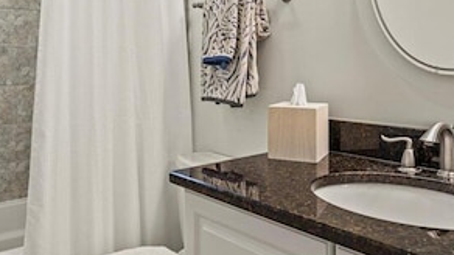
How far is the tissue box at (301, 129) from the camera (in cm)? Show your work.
Edges: (266, 133), (329, 133)
True size ≈ 18.6 cm
Apparent size = 329 - 266 = 63 px
Focal length ≈ 440 px
Distance from the camera = focal length * true size / apparent size = 440 * 18.6 / 63 = 129.9 cm
